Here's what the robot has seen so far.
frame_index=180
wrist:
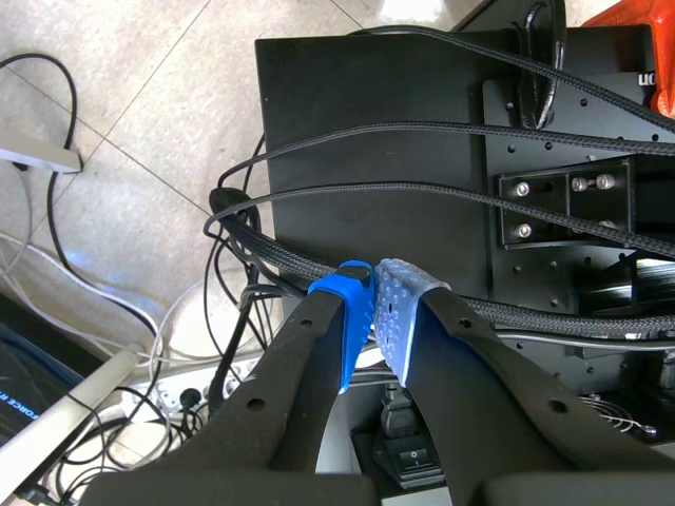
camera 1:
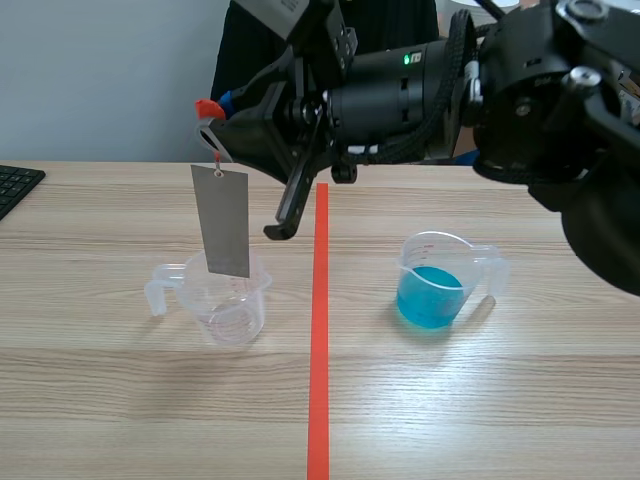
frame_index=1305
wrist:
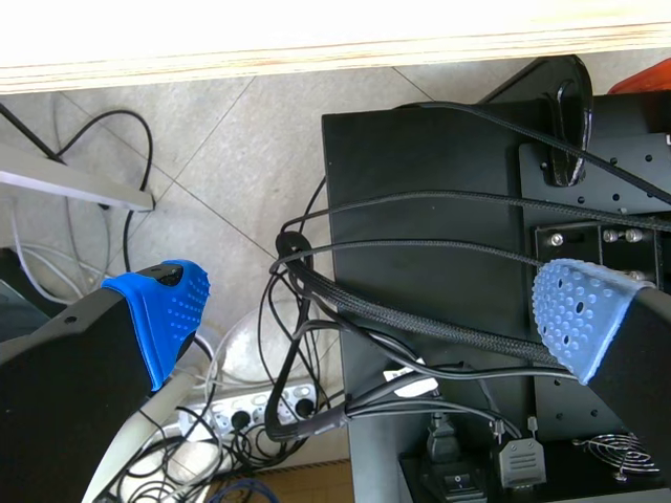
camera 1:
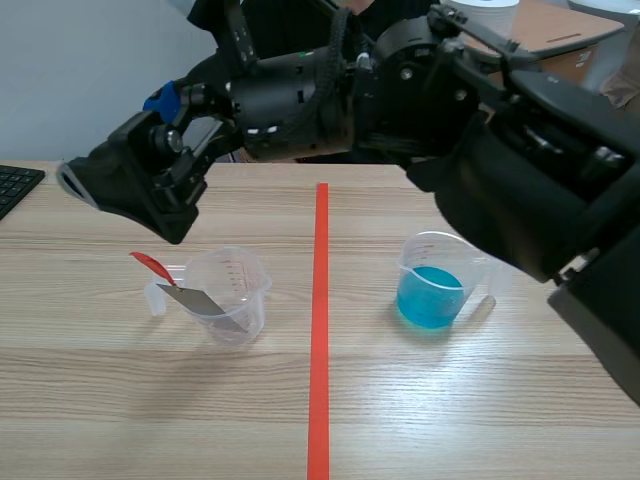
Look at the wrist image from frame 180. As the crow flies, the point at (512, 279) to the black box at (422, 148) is 12.2 cm.
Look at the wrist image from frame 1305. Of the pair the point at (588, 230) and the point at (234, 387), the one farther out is the point at (234, 387).
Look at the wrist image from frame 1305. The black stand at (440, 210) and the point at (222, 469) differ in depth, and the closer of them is the black stand at (440, 210).
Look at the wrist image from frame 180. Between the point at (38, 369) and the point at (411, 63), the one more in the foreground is the point at (411, 63).
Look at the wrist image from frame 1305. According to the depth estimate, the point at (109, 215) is 81.6 cm from the camera.
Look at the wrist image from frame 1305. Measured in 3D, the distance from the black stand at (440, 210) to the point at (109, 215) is 71.9 cm.
